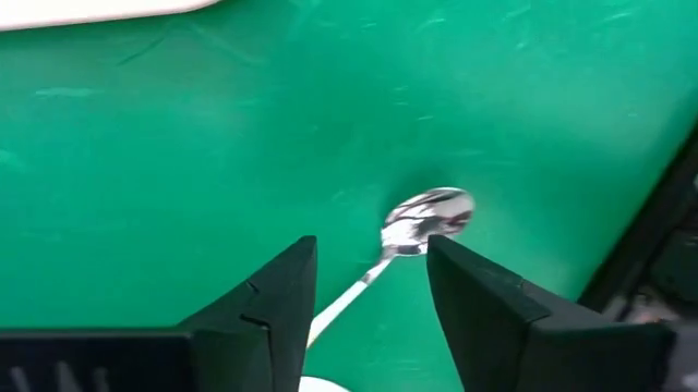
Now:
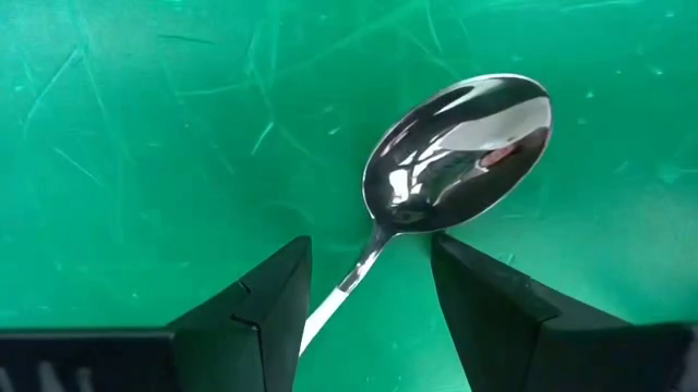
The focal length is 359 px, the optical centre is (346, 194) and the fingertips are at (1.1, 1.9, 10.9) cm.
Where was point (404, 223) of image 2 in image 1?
[404, 248]
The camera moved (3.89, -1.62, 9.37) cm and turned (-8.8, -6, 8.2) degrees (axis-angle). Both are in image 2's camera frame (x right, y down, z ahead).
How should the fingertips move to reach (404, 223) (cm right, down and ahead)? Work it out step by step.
Match in image 1: (404, 248)
Lens distortion: small
With the camera's turn undone = (404, 248) rotated by (8.8, 6, -8.2) degrees = (446, 182)
Disparity in x = 446 − 404 = 42 px
Pixels from centre = 446 − 346 = 100 px
Depth = (focal length × move right − pixels from centre × move ahead) / disparity = (359 × 3.89 − 100 × 9.37) / 42 = (1396.51 − 937) / 42 = 459.51 / 42 = 10.9 cm
Right of the camera = (x − centre x) × depth / focal length = (404 − 346) × 10.9 / 359 = 1.8 cm
Down from the camera = (y − centre y) × depth / focal length = (223 − 194) × 10.9 / 359 = 0.9 cm
Offset = (right, down, depth) − fingertips = (1.8, 0.9, 10.9) − (1.1, 1.9, 10.9) = (0.7, -1.0, 0.0) cm
Would closing now pinch that exact spot? yes
